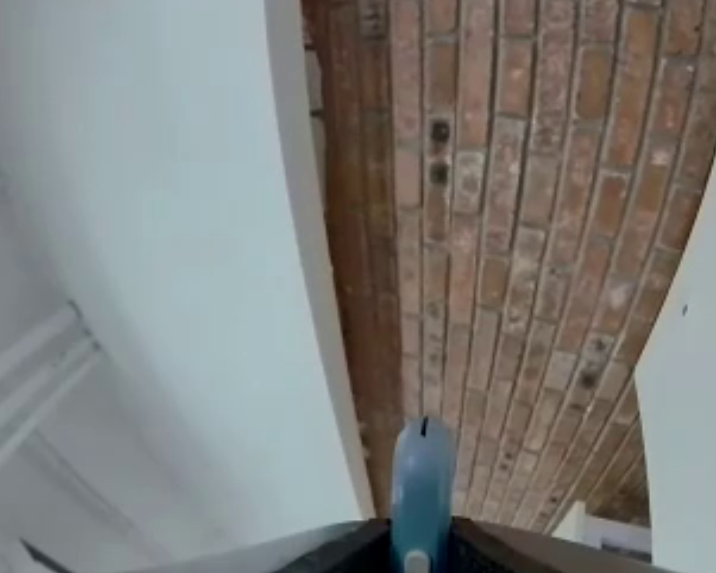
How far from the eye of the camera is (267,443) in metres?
1.173

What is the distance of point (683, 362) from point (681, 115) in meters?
0.357

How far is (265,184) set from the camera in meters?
0.633

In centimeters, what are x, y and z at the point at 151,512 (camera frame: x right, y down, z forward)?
(-152.5, 151.7, 209.8)

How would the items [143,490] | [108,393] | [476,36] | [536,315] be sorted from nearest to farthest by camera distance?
[476,36] → [536,315] → [108,393] → [143,490]

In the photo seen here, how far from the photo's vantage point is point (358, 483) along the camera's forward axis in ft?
3.607

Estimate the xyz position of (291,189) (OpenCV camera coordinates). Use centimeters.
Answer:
(-11.5, -16.8, 62.1)

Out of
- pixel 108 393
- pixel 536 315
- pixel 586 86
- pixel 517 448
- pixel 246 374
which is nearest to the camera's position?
pixel 586 86

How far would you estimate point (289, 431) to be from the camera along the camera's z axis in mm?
1053

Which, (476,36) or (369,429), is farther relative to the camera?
(369,429)

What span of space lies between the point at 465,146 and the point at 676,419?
523mm

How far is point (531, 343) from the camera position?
666 mm

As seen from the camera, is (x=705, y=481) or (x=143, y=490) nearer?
(x=705, y=481)

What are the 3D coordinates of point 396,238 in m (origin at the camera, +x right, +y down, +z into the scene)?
(0.074, -0.095, 0.711)

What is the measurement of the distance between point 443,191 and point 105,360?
176.0 centimetres

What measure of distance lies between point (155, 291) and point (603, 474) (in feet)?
4.418

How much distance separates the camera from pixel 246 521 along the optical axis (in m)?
2.035

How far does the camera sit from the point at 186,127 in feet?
2.148

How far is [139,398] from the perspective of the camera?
5.309ft

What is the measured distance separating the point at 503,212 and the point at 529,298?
0.171 meters

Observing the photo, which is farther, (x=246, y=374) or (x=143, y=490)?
(x=143, y=490)

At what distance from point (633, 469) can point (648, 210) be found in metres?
0.664

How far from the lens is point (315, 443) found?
1.021m
